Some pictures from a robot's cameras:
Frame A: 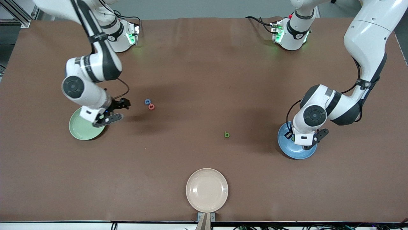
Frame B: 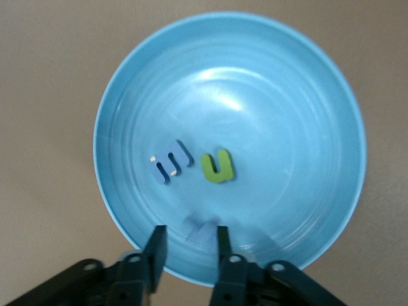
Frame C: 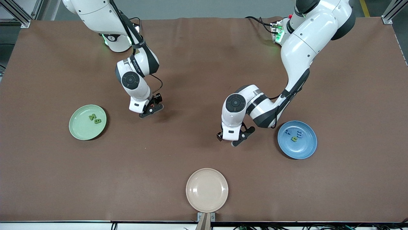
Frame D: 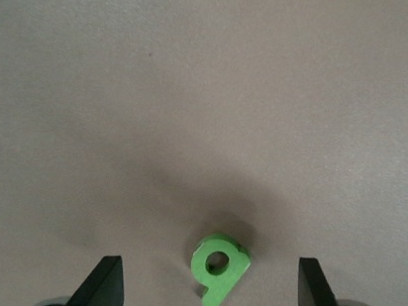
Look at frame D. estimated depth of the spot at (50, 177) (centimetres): 18.4
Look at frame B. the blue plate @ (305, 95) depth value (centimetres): 17.0
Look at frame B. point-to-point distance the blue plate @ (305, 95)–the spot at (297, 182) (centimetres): 6.2
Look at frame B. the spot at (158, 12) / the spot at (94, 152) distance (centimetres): 12.7
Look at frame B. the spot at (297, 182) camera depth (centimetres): 18.3
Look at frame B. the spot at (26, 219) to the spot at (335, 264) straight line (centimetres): 30.8
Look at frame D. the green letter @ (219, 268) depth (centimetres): 18.1
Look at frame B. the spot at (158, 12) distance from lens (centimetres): 20.3
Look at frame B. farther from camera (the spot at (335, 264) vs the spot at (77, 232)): spot at (77, 232)
